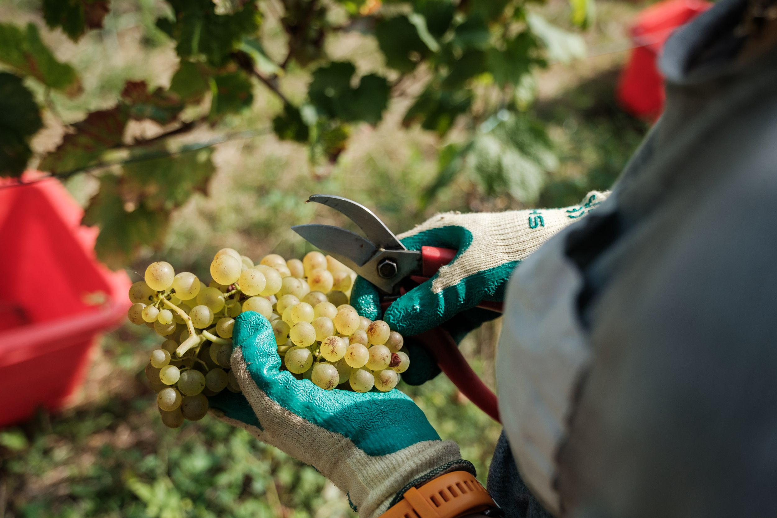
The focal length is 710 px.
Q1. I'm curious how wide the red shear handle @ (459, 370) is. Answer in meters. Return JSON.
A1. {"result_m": 0.017}

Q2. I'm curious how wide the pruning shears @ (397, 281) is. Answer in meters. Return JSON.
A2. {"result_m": 0.054}

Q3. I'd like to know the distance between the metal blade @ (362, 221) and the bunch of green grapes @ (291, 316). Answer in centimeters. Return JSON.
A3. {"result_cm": 7.6}

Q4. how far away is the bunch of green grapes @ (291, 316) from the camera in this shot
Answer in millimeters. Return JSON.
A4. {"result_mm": 428}

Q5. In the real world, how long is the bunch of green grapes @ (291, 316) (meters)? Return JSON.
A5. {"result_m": 0.163}

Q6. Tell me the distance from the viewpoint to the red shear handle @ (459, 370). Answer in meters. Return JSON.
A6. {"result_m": 0.462}

